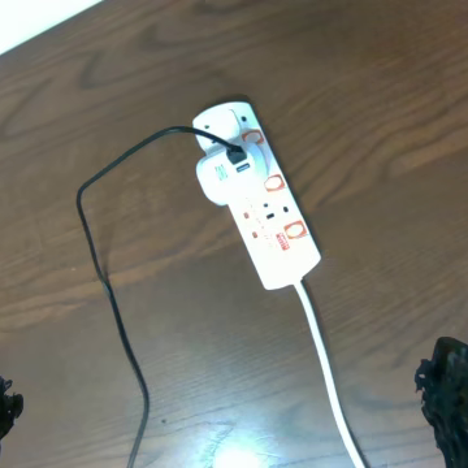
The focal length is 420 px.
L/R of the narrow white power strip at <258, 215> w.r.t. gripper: right
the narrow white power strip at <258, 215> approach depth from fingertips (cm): 33.7
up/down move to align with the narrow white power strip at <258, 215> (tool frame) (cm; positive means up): -9.6
